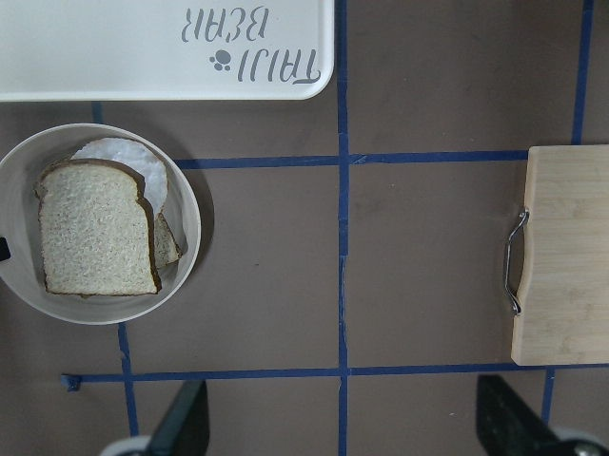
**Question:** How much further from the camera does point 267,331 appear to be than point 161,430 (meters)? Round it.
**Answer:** 0.38 meters

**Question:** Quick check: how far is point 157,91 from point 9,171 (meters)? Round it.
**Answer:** 0.16 meters

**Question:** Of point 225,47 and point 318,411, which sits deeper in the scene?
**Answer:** point 318,411

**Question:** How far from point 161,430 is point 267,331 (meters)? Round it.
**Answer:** 0.38 meters

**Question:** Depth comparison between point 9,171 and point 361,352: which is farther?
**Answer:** point 361,352

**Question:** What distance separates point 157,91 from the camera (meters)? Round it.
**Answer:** 0.43 meters

